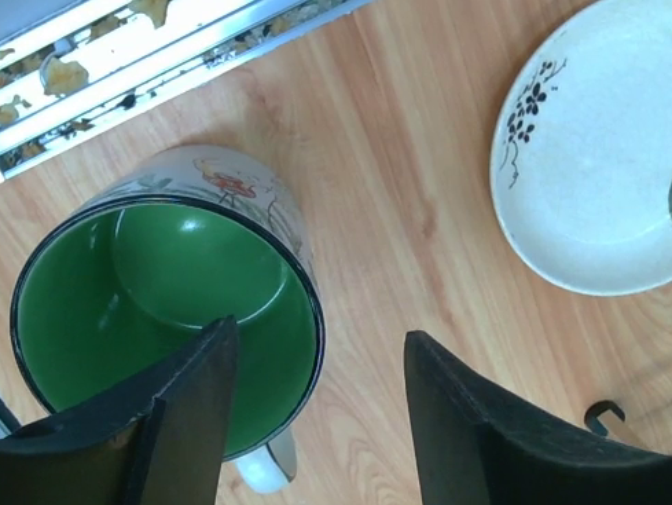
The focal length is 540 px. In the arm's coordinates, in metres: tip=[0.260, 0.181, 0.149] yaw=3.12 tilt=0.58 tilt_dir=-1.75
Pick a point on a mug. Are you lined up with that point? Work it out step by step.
Mug: pixel (147, 292)
Where the gripper would land: (311, 304)
Offset right in the image ~ -0.077 m
Offset up in the image ~ -0.034 m, ignoring height (the point only appears above the landing spot because of the viewpoint)
Image right, in the arm's axes = (cos(yaw), sin(yaw)) = (cos(3.12), sin(3.12)) = (-1.000, 0.022)
Image up, in the arm's axes = (-sin(yaw), cos(yaw)) = (-0.022, -1.000)
Move = offset right * image right + offset up * image up = -0.077 * (-1.000, 0.022) + (-0.034) * (-0.022, -1.000) = (0.078, 0.032) m
Target = tip + move = (0.260, 0.181) + (0.078, 0.032) = (0.338, 0.213) m
Distance to move = sqrt(0.078**2 + 0.032**2) = 0.084 m
Lined up (within 0.02 m)? 0.084 >= 0.02, so no
